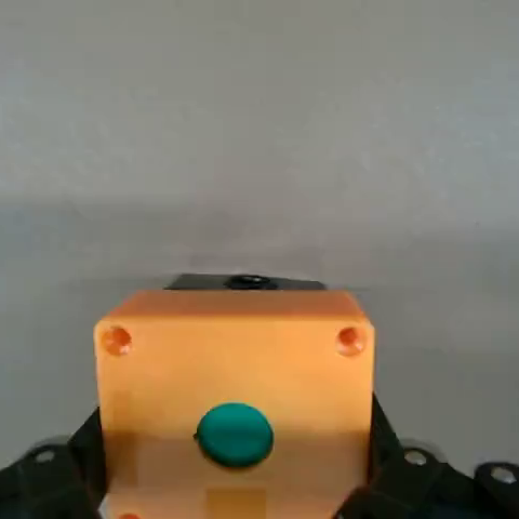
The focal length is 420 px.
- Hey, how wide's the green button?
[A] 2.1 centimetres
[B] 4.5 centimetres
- [A]
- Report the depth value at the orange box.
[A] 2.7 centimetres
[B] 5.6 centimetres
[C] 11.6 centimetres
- [C]
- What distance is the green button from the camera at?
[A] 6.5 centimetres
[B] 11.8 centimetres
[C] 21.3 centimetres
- [B]
